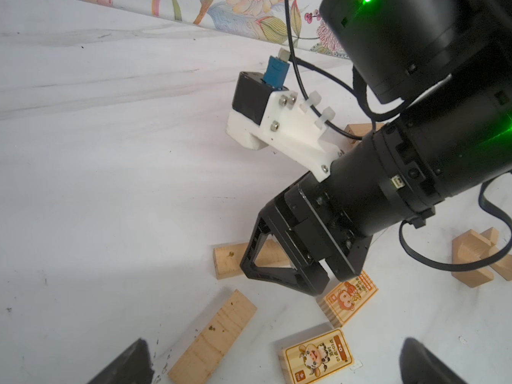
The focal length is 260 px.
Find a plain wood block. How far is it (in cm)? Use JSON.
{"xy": [197, 363], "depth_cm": 18.8}
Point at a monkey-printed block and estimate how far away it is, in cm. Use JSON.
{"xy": [311, 360], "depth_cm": 21.1}
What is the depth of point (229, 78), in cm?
40.6
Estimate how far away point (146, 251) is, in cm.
23.2
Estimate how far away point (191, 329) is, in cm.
21.1
